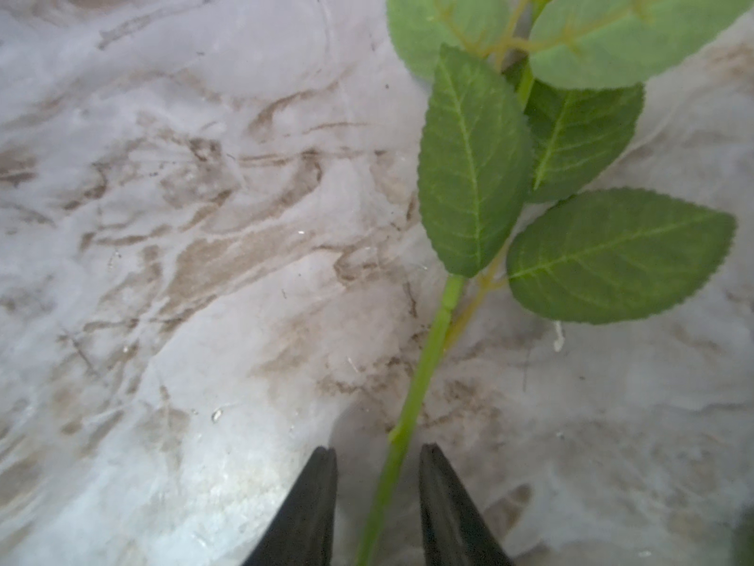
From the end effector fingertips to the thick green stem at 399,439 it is 0.3in.
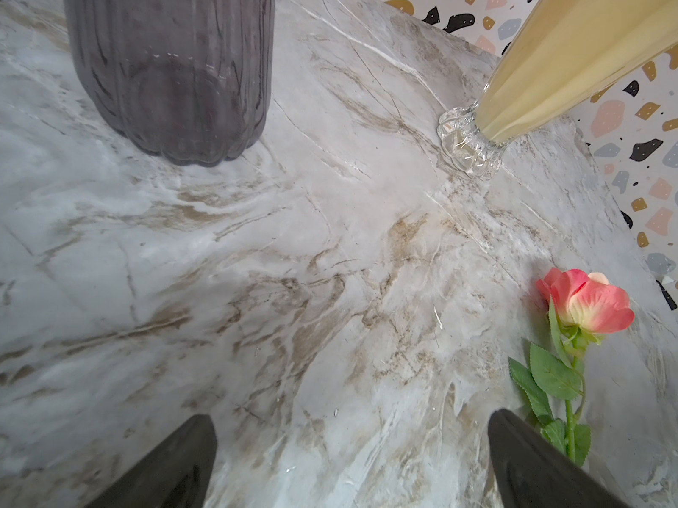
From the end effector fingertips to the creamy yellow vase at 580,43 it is 11.7in.
